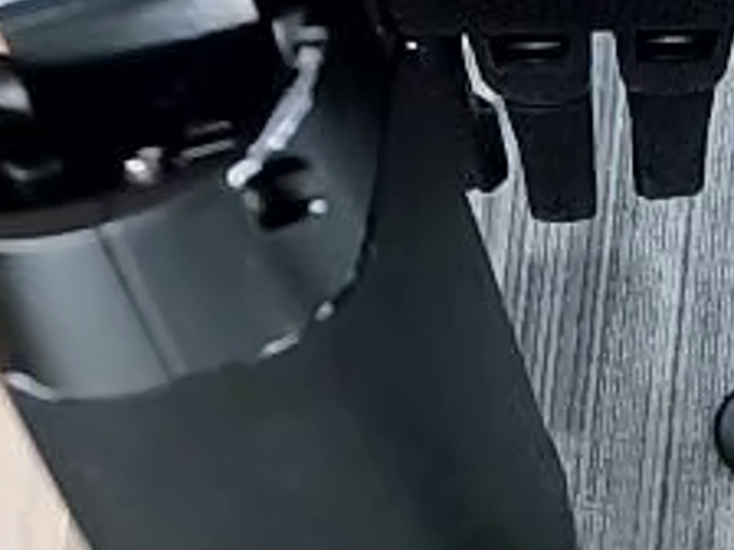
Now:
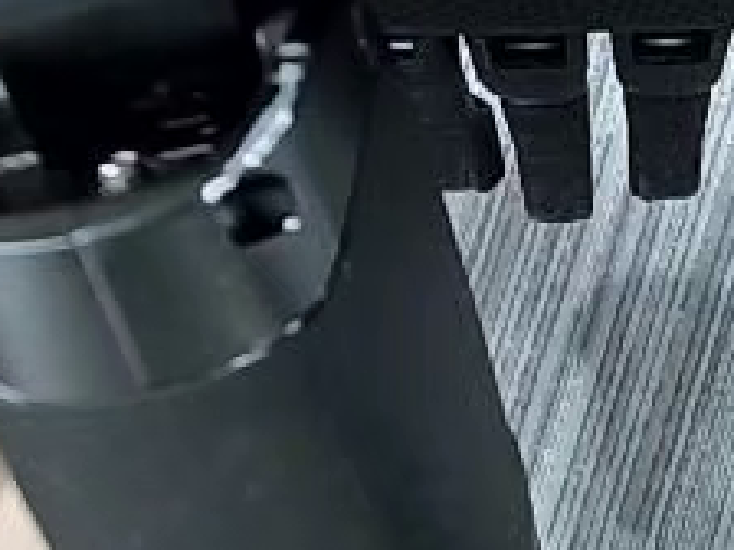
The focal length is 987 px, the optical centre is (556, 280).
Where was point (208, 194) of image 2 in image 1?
moved
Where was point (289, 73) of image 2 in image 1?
on the gripper
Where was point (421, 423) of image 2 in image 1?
on the gripper
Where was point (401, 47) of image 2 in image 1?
on the gripper
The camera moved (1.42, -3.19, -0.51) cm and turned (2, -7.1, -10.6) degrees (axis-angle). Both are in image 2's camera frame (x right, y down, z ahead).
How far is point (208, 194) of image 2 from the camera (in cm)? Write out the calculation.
Same point in image 1: it moved, so can't triangulate
Depth by eye ≈ 5.4 cm
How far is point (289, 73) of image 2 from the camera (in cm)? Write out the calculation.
Same point in image 1: it moves with the camera, so can't triangulate
Depth by eye ≈ 5.8 cm
